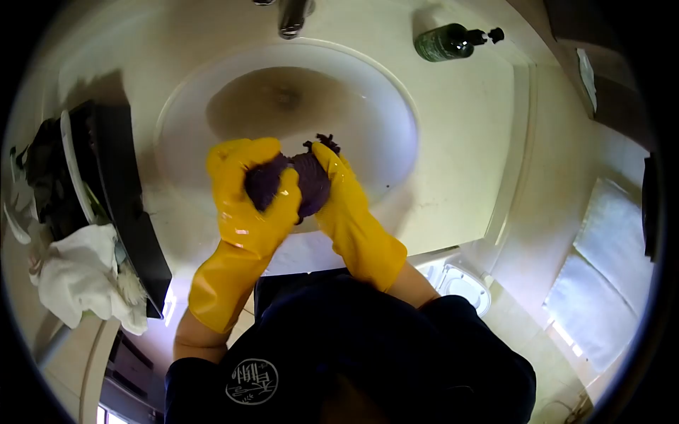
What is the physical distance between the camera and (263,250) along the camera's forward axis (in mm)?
206

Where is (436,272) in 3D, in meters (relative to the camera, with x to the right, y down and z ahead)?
(0.685, 0.412, 1.202)

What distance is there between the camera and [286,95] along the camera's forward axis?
0.410 m

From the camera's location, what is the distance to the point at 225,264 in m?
0.212

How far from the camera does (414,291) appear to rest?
290 mm

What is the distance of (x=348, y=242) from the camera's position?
0.289m

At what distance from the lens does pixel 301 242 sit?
41.9 centimetres

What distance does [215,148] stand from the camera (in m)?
0.184

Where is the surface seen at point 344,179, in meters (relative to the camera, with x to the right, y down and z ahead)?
(0.021, -0.035, 0.275)

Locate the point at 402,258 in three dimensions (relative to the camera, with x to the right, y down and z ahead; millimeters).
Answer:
(104, 71, 287)

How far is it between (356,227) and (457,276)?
1177mm

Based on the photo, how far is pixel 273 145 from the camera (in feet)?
0.662

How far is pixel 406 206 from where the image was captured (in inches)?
17.34
